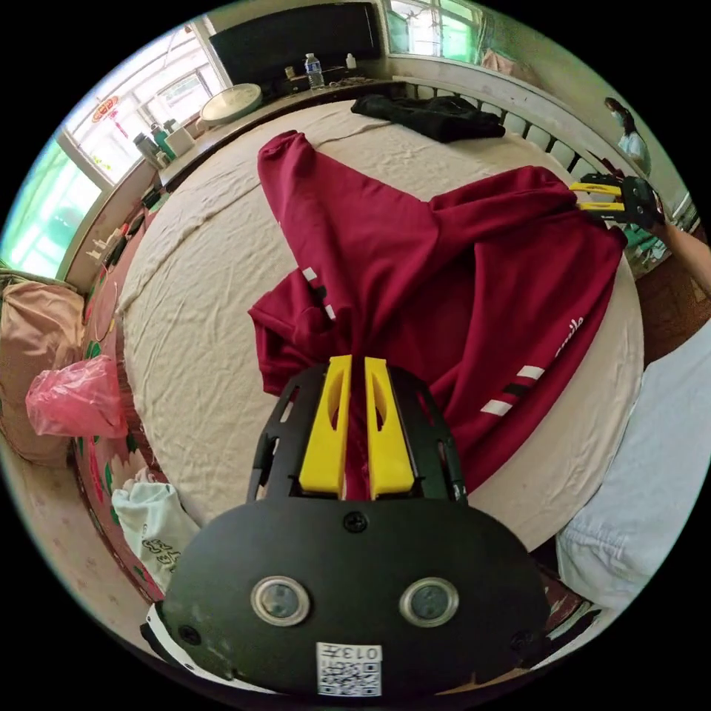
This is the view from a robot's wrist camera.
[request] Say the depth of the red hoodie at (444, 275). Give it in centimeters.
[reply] I'd say 21.2 cm.
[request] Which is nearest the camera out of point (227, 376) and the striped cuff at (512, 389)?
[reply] Closer: the striped cuff at (512, 389)
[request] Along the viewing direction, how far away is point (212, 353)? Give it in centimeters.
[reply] Close to 23.5 cm.
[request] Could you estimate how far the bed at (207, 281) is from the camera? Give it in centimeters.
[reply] 26.1 cm, roughly.
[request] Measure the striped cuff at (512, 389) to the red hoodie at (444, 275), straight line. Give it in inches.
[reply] I'd say 5.7 in.
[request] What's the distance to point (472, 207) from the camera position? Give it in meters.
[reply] Around 0.194 m.
